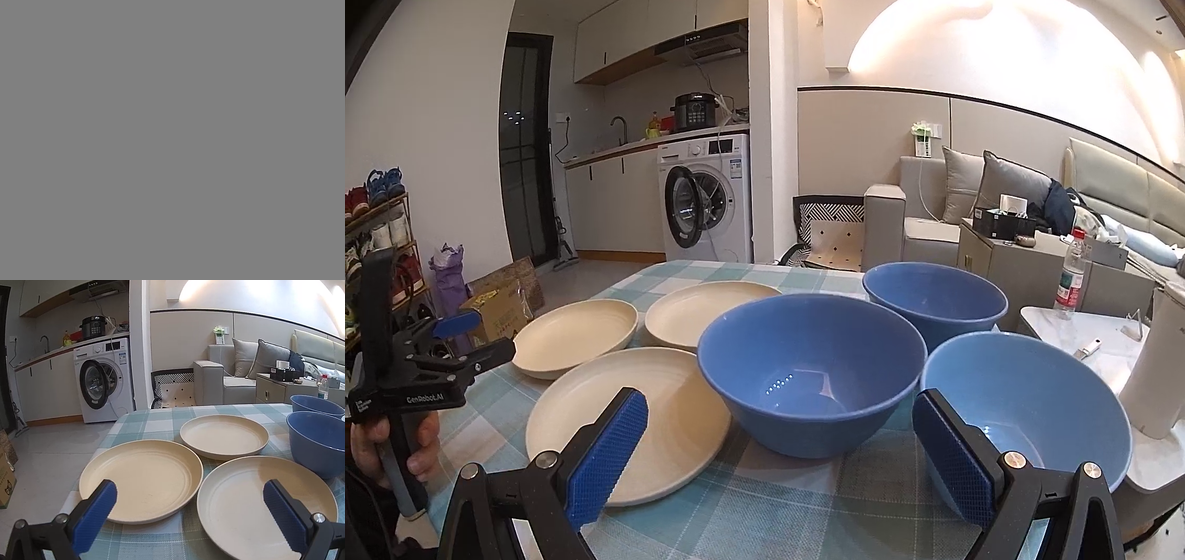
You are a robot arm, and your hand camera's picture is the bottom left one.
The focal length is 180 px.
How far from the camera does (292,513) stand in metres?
0.061

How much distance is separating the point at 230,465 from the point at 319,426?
0.759 ft

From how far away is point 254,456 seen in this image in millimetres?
265

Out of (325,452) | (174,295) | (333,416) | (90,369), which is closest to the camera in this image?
(325,452)

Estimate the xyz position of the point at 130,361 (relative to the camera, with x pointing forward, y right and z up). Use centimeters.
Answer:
(165.8, -42.8, 59.1)

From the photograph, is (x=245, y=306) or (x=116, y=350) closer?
(x=116, y=350)

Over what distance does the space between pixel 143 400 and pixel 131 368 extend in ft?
1.145

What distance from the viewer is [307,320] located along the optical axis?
5.766 feet

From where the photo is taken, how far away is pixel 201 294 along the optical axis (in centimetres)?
180.8

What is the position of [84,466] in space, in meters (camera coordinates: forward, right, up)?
(1.099, -0.633, -0.320)

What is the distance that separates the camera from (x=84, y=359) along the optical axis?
1548mm

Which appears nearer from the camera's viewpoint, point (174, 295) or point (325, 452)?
point (325, 452)

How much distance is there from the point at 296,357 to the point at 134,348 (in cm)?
168.8

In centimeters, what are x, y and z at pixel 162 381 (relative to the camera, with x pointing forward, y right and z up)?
(219.9, -13.2, 49.7)

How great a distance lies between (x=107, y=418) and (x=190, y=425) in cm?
154.3

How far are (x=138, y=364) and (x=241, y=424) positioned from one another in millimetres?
1430

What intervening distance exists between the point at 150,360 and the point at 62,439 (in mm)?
1322

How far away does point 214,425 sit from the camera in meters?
0.446

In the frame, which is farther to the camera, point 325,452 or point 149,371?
point 149,371

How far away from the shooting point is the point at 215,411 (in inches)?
22.70

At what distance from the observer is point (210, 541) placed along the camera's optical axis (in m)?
0.163

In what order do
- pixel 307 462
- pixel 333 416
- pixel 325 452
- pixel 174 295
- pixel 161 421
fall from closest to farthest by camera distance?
pixel 325 452 < pixel 307 462 < pixel 333 416 < pixel 161 421 < pixel 174 295

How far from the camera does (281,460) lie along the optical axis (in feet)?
0.803
